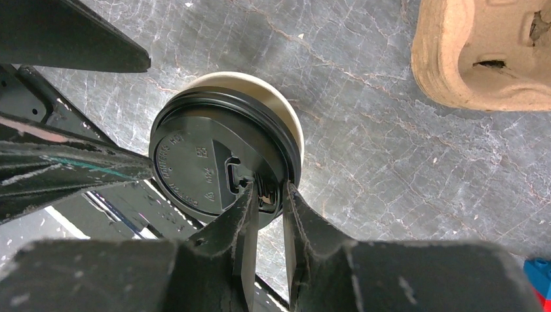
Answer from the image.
the cardboard tray at (483,58) depth: 0.20 meters
the point at (323,63) z-depth: 0.25 meters
farther object (the point at (229,224) | the point at (510,227)): The point at (510,227)
the point at (520,151) distance from viewpoint: 0.25 meters
the point at (215,146) camera depth: 0.14 meters
